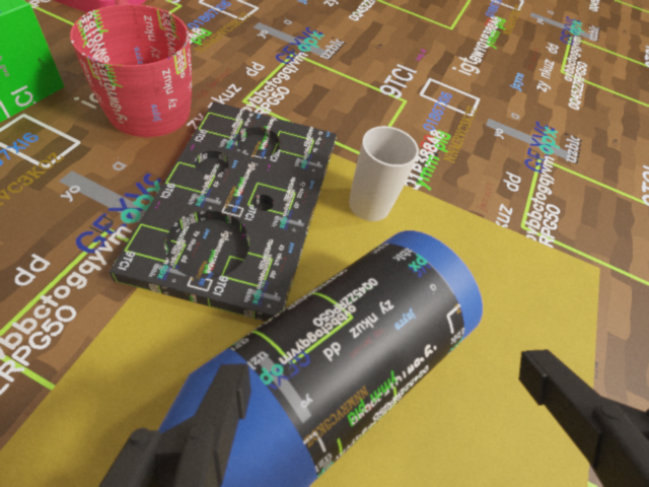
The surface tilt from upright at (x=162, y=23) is 1°.
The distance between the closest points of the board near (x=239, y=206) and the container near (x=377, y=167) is 2.0 cm.
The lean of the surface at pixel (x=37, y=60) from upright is 0°.
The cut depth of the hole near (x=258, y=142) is 0.7 cm.
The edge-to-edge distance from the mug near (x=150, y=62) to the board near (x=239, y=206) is 1.3 cm.
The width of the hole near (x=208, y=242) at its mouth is 4.9 cm.
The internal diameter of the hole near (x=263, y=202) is 1.4 cm.
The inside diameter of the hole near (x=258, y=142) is 3.2 cm.
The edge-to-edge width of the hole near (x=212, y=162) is 2.3 cm.
